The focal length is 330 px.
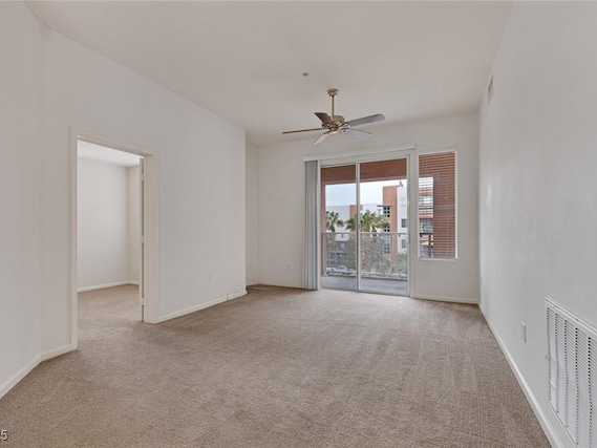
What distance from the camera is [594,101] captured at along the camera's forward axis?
4.58ft

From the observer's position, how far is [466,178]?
17.4 feet

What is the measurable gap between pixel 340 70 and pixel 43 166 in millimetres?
3081

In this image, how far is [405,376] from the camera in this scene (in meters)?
2.66

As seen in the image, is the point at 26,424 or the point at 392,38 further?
the point at 392,38

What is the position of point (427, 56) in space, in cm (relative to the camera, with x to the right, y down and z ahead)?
(131, -172, 347)

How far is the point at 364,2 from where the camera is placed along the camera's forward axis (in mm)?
2603

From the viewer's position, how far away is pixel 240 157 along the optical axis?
5812 millimetres

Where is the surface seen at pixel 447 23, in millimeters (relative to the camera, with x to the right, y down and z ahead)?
(1270, -1716, 2912)

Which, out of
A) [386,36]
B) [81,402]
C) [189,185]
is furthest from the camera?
[189,185]

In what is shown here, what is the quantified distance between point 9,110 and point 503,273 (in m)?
4.26

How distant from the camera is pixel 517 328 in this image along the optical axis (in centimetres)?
262

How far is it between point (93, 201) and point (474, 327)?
687 centimetres

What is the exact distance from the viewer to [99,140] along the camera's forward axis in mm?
3322

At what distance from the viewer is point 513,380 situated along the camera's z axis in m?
2.58

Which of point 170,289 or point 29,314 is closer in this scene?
point 29,314

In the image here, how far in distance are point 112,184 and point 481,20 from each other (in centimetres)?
686

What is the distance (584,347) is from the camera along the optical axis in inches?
56.9

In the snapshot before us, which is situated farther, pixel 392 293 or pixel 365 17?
pixel 392 293

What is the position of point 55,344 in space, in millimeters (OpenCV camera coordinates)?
(-2193, 1086, 2907)

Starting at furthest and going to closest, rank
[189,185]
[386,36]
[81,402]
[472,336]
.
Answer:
[189,185] → [472,336] → [386,36] → [81,402]

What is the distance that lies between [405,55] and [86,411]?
13.2ft

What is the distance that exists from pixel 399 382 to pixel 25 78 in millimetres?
3762
